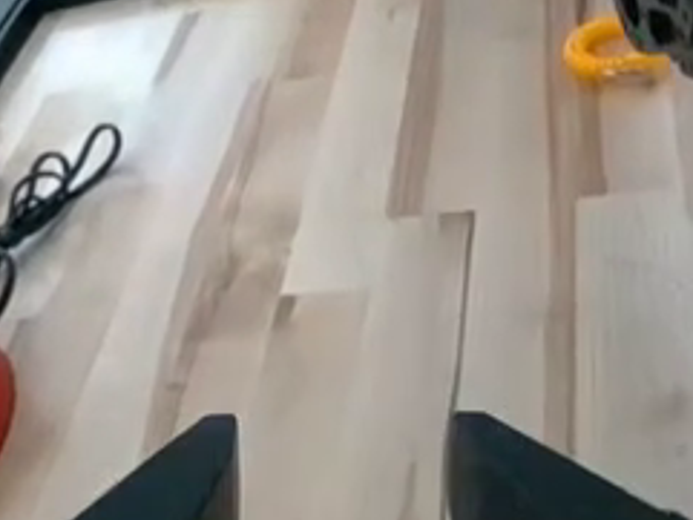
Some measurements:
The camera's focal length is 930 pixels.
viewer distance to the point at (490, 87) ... 498 millimetres
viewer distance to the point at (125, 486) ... 81 millimetres
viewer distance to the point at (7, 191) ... 566 millimetres
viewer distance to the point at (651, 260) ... 386 millimetres
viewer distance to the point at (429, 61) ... 529 millimetres
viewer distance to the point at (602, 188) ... 423 millimetres
